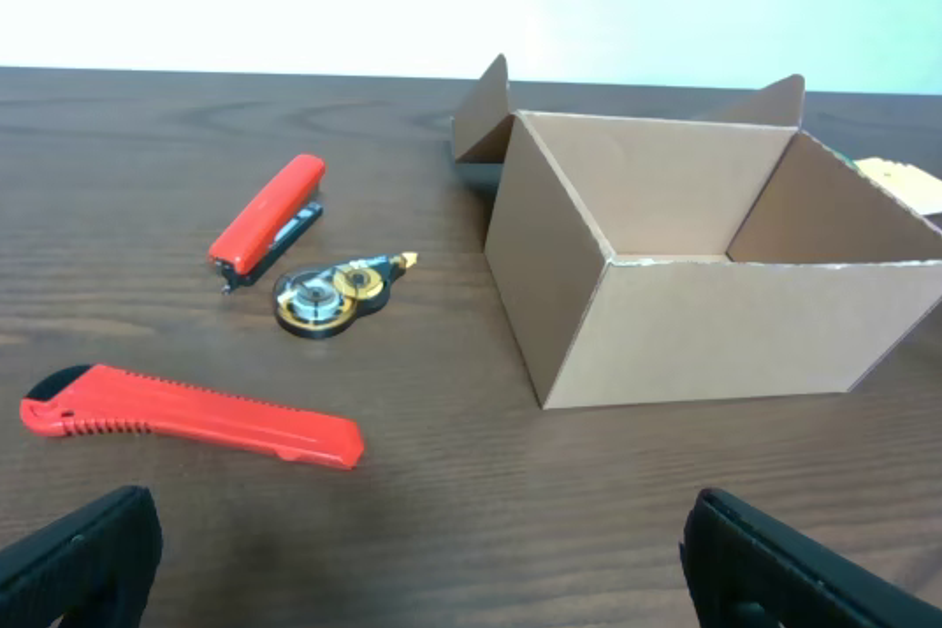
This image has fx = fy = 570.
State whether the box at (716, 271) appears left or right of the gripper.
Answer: right
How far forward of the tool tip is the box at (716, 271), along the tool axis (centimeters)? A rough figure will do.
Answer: 15
